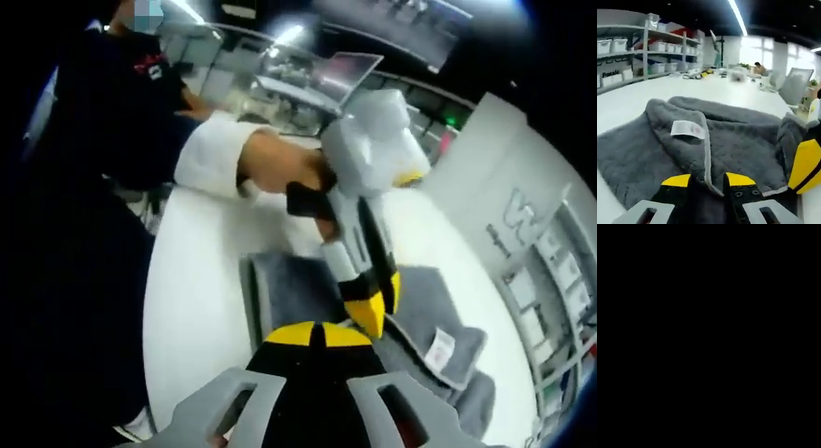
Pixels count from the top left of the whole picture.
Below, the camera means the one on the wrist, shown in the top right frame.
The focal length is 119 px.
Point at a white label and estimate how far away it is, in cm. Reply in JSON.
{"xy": [688, 129], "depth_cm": 17.8}
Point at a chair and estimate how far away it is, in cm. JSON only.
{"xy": [793, 86], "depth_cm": 84.0}
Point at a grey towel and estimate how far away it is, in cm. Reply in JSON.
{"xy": [738, 140], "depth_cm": 19.7}
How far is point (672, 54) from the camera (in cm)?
290.2
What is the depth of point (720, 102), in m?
0.399
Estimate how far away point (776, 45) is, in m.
4.138
